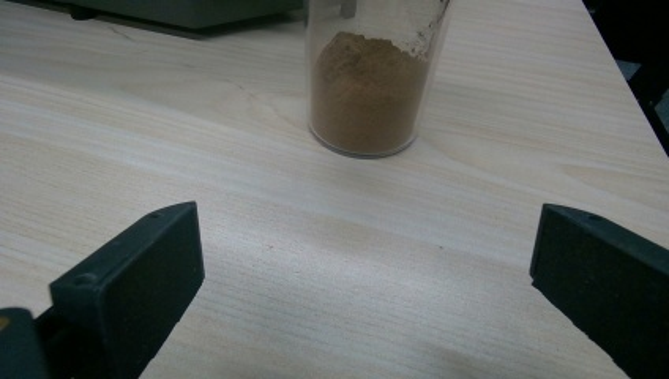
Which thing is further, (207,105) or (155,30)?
(155,30)

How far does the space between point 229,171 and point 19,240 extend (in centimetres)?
8.3

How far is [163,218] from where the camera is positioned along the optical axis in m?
0.074

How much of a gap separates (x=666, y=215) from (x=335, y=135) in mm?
157

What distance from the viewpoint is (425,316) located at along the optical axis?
12.0 centimetres

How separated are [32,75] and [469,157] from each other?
0.260m

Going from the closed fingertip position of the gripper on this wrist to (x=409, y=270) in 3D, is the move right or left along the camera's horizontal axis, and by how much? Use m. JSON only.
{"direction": "right", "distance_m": 0.020}

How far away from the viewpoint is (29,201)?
0.144 meters

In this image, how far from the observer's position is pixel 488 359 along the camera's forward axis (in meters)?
0.111

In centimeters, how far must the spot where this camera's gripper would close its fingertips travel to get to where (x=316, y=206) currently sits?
4.1

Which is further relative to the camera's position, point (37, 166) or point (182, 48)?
point (182, 48)

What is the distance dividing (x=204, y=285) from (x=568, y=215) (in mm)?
113

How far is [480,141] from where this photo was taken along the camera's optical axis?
18.5cm

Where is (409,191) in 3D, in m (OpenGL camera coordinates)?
(0.035, -0.001, -0.158)

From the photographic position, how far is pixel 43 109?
18.5 centimetres

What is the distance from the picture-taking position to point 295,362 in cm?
10.8

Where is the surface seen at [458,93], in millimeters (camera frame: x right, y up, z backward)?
(78, 60, -216)

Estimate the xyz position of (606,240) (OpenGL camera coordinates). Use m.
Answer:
(0.055, -0.010, -0.068)

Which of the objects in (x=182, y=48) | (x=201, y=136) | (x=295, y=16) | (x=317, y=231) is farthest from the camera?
(x=295, y=16)

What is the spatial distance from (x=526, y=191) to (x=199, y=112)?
0.570ft

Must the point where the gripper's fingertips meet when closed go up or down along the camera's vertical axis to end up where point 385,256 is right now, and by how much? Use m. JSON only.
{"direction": "down", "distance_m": 0.020}

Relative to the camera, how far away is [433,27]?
0.137 m

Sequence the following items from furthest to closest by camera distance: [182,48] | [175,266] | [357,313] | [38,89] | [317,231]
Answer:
[182,48], [38,89], [317,231], [357,313], [175,266]

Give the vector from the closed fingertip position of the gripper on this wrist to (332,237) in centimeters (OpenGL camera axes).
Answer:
(-1.0, -1.3, -2.7)

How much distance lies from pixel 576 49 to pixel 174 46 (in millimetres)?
304

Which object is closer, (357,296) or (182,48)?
(357,296)

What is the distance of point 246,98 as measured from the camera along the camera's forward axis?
20.1cm
